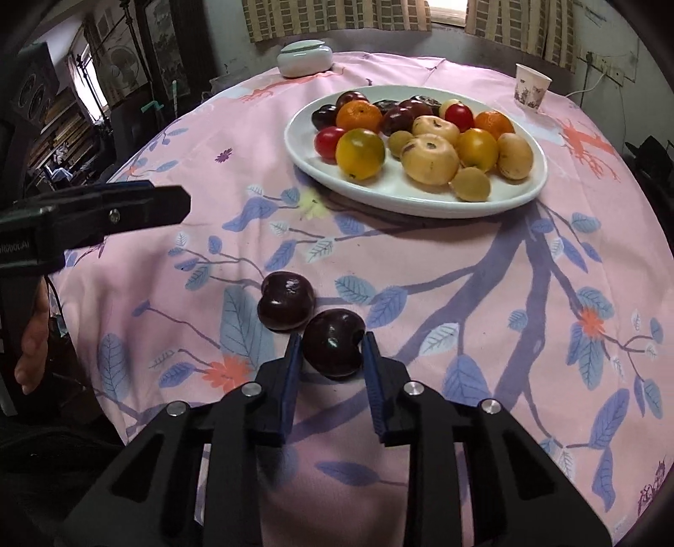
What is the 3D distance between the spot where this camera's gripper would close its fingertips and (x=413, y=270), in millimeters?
65

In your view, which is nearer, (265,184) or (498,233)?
(498,233)

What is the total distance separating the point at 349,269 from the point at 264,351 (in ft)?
0.228

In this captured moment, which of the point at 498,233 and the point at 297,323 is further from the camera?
the point at 498,233

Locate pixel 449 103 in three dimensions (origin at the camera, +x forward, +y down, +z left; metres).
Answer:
(0.211, -0.183, -0.123)

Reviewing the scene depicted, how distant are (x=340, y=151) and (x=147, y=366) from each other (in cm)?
19.5

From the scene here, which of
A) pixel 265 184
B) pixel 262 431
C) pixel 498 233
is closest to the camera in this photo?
pixel 262 431

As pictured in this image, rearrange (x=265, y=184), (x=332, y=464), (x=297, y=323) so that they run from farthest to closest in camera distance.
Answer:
(x=265, y=184), (x=297, y=323), (x=332, y=464)

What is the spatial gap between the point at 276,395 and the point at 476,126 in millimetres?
265

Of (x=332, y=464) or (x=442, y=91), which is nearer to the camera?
(x=332, y=464)

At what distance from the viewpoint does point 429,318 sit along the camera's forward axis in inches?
5.27

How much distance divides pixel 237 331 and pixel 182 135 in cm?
40.7

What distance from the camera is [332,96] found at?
0.260 metres

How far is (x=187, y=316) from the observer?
15.1cm

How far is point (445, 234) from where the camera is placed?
6.45 inches

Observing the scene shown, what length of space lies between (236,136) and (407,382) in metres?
0.352

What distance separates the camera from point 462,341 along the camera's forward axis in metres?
0.123

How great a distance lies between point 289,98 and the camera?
0.371 metres

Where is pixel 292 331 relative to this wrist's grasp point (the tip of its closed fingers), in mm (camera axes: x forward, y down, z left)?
(8, -6, 23)

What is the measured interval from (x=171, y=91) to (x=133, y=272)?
1826 mm

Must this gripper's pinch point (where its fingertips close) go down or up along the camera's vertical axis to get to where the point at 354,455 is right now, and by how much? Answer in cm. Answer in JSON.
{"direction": "down", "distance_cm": 4.5}

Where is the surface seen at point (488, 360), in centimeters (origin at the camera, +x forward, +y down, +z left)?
(11.5, 4.5, -8.2)

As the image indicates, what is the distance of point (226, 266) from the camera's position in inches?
6.75

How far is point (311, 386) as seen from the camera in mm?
119

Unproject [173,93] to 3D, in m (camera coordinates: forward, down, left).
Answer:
(1.161, -1.215, 1.072)

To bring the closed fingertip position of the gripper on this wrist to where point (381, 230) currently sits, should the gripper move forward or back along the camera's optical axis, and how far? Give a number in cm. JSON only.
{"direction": "forward", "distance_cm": 4.4}

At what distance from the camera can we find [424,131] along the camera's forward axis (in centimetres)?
19.1
